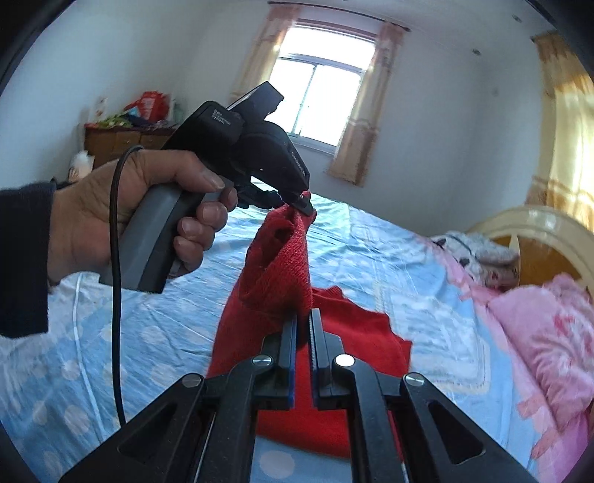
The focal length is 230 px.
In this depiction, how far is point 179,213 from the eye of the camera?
12.7 centimetres

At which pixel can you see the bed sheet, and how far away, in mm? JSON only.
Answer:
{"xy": [364, 245], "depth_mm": 721}

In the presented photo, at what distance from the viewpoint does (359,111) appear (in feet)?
5.612

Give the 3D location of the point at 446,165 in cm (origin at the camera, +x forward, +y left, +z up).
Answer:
(174.9, -141.3, 87.3)

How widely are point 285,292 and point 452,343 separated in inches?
16.62

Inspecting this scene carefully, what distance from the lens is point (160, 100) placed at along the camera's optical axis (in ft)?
5.260

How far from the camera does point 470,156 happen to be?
1607 mm

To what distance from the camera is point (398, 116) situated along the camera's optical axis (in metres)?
1.687

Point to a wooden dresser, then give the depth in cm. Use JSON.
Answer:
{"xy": [123, 143], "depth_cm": 121.4}

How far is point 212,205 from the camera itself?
0.139m

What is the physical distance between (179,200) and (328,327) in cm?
25.0

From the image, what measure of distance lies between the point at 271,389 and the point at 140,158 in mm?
143

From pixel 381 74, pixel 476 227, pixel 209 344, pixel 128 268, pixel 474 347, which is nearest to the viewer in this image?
pixel 128 268

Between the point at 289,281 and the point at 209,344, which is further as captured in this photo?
the point at 209,344

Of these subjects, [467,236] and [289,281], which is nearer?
[289,281]

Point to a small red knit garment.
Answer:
(282, 268)

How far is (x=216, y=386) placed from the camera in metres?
0.066

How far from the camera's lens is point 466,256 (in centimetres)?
98.7

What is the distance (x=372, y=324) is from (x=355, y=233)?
0.535 meters

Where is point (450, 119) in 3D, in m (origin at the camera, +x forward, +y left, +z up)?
(1.570, -1.481, 1.336)
